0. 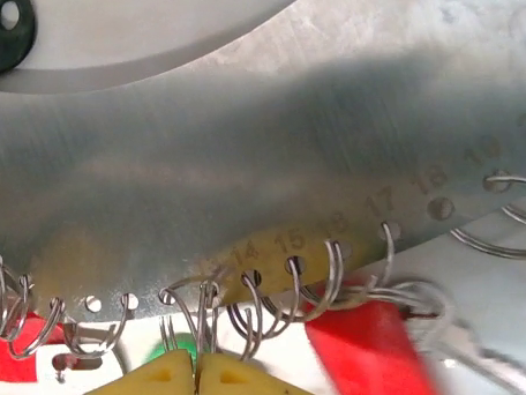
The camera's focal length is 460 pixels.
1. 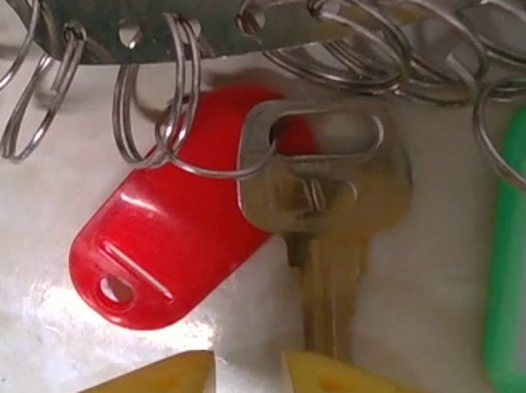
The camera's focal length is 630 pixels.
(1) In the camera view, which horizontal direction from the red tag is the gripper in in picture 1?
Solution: Right
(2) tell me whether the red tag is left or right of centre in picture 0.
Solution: Right
